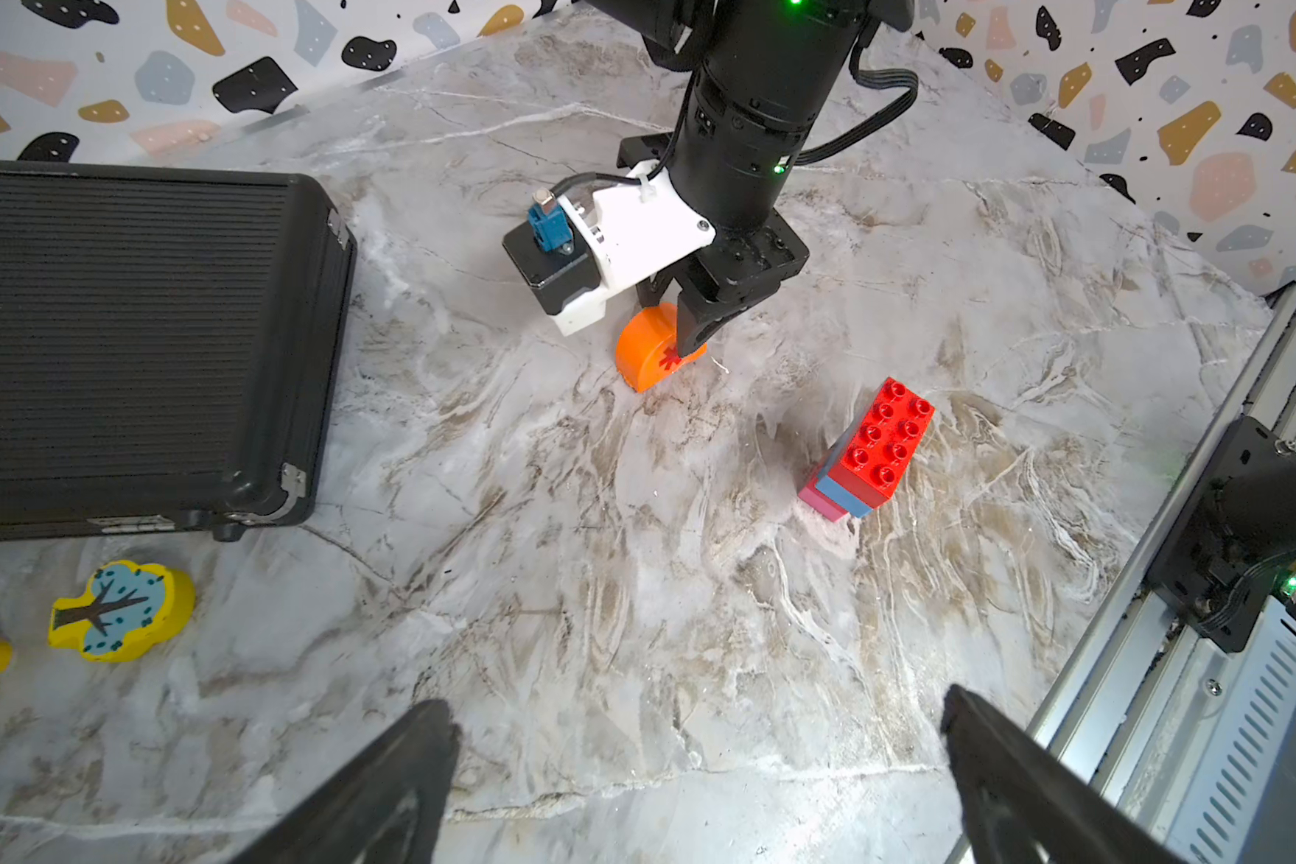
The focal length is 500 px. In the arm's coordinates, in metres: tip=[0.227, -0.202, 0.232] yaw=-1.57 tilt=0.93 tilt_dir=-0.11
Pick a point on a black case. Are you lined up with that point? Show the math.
Black case: at (174, 279)
Going straight down, the gripper lands at: (644, 703)
Gap right in the picture ≈ -0.281 m
Gap up in the picture ≈ 0.204 m
Picture right, in the arm's axes = (cos(yaw), sin(yaw)) = (cos(-1.57), sin(-1.57)) = (0.001, -1.000)
Picture up, in the arm's axes = (-sin(yaw), cos(yaw)) = (1.000, 0.001)
Move = gap right · picture right + gap up · picture up = -0.281 · (0.001, -1.000) + 0.204 · (1.000, 0.001) = (0.204, 0.281) m
Goal = tip + move = (0.227, -0.202) + (0.204, 0.281) = (0.431, 0.079) m
Length of the move = √(0.204² + 0.281²) = 0.347 m
Lined up (within 0.02 m)? 0.347 ≥ 0.02, so no
